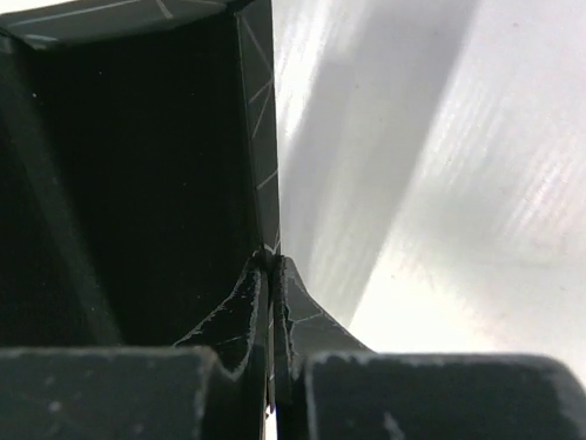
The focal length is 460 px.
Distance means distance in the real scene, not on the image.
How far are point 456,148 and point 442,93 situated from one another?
21 millimetres

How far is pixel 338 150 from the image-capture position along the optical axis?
190 mm

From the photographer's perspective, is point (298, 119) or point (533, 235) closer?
point (533, 235)

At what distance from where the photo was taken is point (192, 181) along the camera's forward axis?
0.14m

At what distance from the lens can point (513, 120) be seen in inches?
6.44

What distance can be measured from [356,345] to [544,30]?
13.1 centimetres

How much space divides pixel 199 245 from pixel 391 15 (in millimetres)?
108

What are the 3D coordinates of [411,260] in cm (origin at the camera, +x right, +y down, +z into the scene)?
(4.9, 1.7, 19.2)

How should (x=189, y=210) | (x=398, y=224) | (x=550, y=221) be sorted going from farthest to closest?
(x=398, y=224), (x=550, y=221), (x=189, y=210)

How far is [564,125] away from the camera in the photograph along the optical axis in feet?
0.52

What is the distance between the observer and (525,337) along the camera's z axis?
184 mm

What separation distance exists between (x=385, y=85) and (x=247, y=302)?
0.365 ft

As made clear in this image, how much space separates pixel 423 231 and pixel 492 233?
0.03m

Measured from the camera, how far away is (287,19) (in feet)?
0.60

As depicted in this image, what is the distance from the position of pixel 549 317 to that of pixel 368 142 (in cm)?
9.7

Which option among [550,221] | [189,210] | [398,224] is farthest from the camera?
[398,224]

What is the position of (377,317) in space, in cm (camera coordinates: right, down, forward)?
(3.7, 4.3, 20.5)

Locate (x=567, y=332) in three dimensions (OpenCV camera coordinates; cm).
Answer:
(10.5, 4.3, 17.8)

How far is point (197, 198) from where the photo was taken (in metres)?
0.14

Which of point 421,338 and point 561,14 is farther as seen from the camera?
point 421,338

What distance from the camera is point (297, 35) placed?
18.3 centimetres

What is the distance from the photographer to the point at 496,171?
0.17 metres

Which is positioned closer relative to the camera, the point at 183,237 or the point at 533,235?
the point at 183,237
